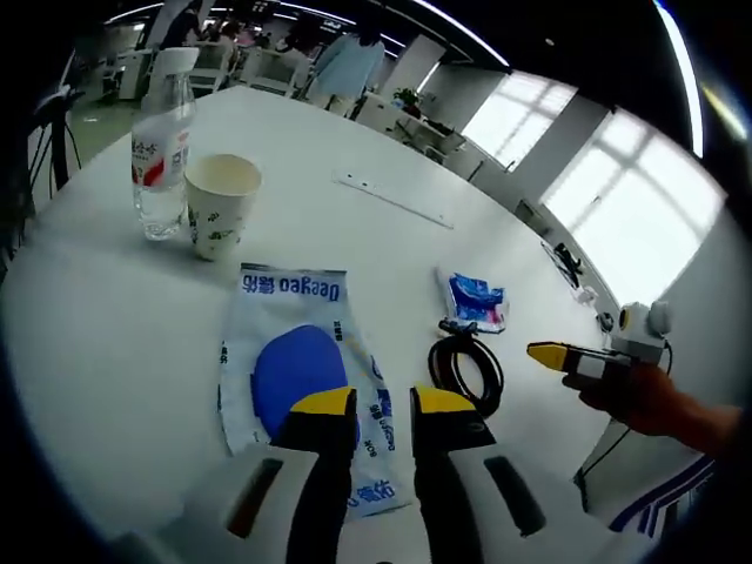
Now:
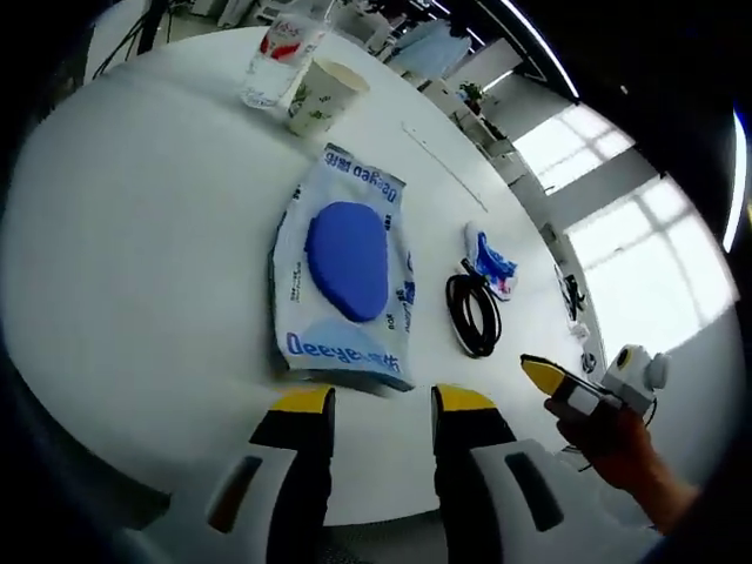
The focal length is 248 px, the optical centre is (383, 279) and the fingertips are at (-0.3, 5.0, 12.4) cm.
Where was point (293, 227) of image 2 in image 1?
[233, 399]
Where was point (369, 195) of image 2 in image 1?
[307, 309]
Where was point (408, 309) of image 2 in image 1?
[387, 424]
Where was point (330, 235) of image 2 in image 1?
[275, 389]
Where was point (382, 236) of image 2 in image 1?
[335, 353]
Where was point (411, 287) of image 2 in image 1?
[385, 395]
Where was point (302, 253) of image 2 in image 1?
[254, 420]
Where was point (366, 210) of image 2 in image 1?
[307, 332]
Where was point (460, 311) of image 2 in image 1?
[451, 382]
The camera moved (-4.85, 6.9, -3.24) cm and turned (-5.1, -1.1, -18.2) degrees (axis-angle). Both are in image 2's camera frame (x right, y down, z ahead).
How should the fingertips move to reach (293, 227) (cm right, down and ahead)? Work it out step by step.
Same point in image 1: (233, 399)
Lens distortion: too large to triangulate
Estimated depth ≈ 17.0 cm
Right of the camera ≈ -6.6 cm
Down from the camera ≈ -3.8 cm
Offset = (right, down, depth) - fingertips = (-6.6, -3.8, 17.0) - (-0.3, 5.0, 12.4) = (-6.3, -8.8, 4.6) cm
Between the fingers? no
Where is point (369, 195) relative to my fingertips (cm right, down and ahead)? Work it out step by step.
Same point in image 1: (307, 309)
Lens distortion: small
Corrected for the turn = (307, 309) rotated by (5.1, 1.1, 18.2) degrees = (310, 263)
Parallax in y = 263 - 195 = 68 px
Pixels from centre = 263 - 279 = -16 px
Depth = (focal length * move down - pixels from centre * move ahead) / parallax = (248 * 6.9 - (-16) * (-3.24)) / 68 = (1711.2 - 51.84) / 68 = 1659.36 / 68 = 24.4 cm
Right of the camera ≈ -1.4 cm
Down from the camera ≈ -8.6 cm
Offset = (right, down, depth) - fingertips = (-1.4, -8.6, 24.4) - (-0.3, 5.0, 12.4) = (-1.1, -13.6, 12.0) cm
Between the fingers? no
